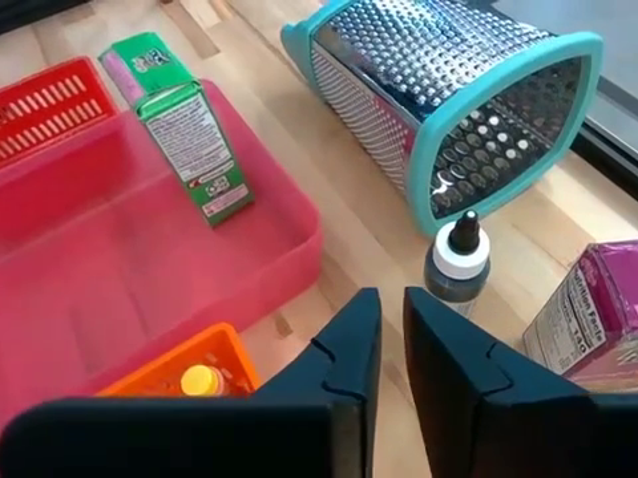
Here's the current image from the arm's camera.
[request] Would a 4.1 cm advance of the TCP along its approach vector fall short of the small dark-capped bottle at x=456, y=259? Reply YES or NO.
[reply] YES
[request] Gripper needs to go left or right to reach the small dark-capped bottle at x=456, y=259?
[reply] Right
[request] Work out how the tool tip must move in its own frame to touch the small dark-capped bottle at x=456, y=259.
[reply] 3.7 cm right, then 2.9 cm down, then 9.8 cm forward
